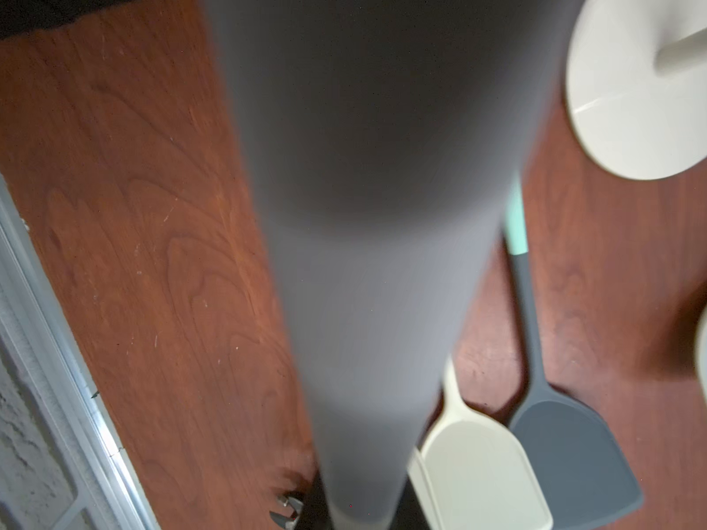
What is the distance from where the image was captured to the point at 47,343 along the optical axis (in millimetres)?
225

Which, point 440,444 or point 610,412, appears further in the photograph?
point 610,412

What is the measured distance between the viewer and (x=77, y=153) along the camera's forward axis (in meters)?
0.199

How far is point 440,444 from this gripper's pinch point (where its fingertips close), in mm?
162

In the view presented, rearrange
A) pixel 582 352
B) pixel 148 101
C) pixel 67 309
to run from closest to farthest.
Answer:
1. pixel 148 101
2. pixel 67 309
3. pixel 582 352

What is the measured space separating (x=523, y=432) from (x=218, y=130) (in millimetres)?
313

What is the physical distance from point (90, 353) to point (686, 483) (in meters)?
0.537

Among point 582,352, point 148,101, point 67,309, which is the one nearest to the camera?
point 148,101

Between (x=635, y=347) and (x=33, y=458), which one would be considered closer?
(x=33, y=458)

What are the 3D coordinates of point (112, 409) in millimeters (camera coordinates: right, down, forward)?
(-186, 105, 232)

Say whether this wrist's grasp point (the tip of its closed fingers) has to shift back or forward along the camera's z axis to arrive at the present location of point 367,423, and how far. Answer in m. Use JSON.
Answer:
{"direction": "back", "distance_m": 0.034}

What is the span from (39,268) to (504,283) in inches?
13.55

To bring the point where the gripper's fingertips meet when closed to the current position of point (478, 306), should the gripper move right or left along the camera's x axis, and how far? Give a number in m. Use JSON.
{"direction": "right", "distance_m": 0.096}

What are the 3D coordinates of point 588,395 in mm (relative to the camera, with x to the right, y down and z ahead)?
(204, 106, 248)

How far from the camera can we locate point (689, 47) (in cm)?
19.0

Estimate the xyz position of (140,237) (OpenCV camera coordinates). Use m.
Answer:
(-0.147, -0.017, 0.210)

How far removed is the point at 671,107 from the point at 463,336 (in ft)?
0.685

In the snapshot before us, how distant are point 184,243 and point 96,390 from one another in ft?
0.461

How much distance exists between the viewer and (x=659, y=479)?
269mm

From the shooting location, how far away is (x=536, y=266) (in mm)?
225

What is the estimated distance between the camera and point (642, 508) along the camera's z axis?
275mm

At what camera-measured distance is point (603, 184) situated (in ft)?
0.707

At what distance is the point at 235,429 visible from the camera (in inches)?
9.48

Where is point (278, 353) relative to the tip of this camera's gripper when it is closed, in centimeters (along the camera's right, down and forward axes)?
(-6.1, 1.2, 13.7)

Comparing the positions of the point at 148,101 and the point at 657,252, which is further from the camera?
the point at 657,252

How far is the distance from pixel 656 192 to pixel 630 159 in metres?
0.036

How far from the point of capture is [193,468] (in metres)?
0.243
